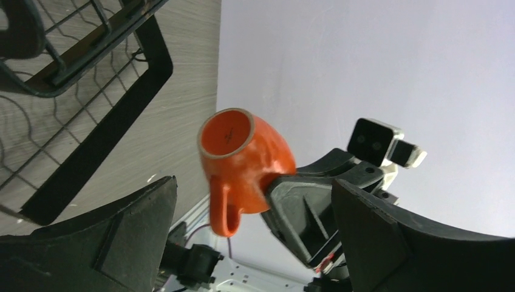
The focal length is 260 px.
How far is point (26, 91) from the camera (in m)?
0.078
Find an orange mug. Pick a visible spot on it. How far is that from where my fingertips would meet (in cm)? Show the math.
Where the fingertips would meet: at (253, 179), depth: about 14.9 cm
Orange mug: at (243, 149), depth: about 14.7 cm
Ahead = object depth - fingertip depth = 14.7 - 14.9 = -0.2 cm
Right of the fingertips: about -0.5 cm
Down from the fingertips: about -1.7 cm
Total distance = sqrt(ahead^2 + right^2 + down^2) = sqrt((-0.2)^2 + (-0.5)^2 + (-1.7)^2) = 1.8 cm
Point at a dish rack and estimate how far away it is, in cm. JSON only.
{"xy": [86, 67], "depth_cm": 8.6}
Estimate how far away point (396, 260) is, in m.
0.074
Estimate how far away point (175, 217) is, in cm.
65.4
